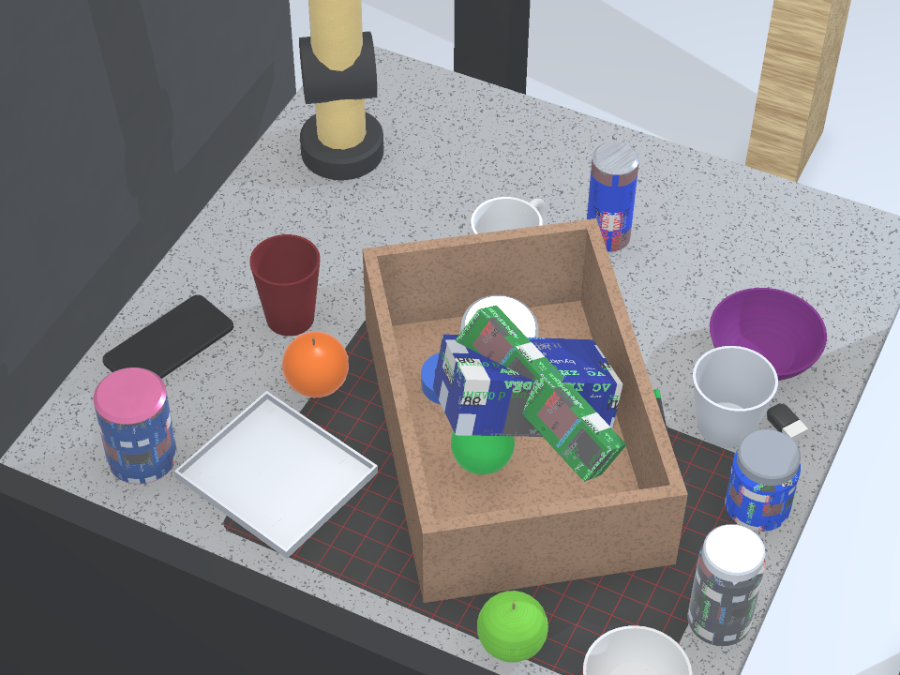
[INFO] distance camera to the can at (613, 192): 2.07 metres
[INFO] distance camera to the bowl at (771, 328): 2.06 metres
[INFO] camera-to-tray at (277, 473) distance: 1.93 metres
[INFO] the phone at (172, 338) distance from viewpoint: 2.05 metres
